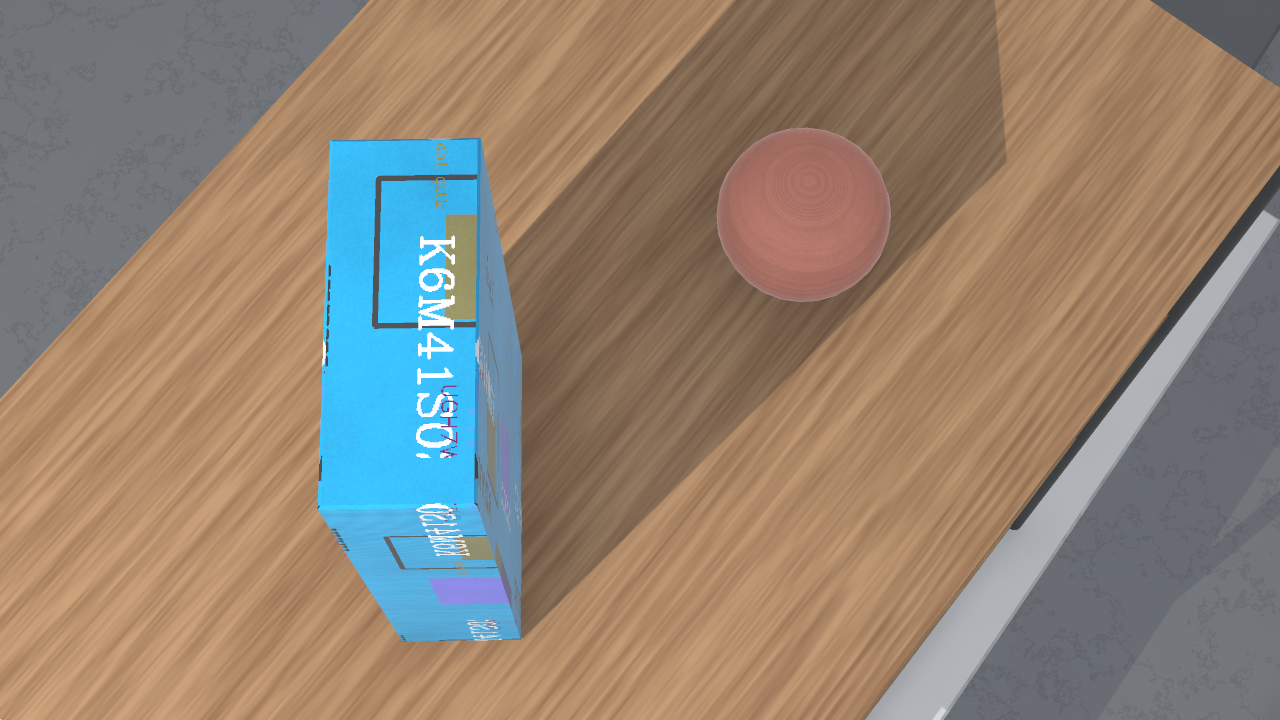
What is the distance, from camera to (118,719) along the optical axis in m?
0.652

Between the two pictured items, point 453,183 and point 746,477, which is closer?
point 453,183

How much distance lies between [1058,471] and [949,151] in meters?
0.489

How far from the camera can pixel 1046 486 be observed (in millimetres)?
1196

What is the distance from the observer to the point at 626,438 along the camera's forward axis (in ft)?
2.231

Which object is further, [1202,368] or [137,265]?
[1202,368]

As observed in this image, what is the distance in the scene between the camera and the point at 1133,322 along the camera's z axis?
69.2 cm

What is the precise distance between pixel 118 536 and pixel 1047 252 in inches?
12.74

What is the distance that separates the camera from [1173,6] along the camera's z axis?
2.047 metres

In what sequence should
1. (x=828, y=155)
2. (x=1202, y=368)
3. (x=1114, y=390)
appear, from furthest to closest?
1. (x=1202, y=368)
2. (x=1114, y=390)
3. (x=828, y=155)

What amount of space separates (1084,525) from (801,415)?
151.6 centimetres

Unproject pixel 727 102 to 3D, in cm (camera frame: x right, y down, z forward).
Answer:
(3.0, -9.0, 71.7)

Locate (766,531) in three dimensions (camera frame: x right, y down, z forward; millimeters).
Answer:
(41, 56, 670)

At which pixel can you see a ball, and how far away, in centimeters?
[803, 214], 64.5 centimeters

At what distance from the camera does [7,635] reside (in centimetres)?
66.1

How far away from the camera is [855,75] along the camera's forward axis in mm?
720

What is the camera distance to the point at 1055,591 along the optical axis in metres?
2.114

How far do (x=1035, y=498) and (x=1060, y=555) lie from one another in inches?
36.60
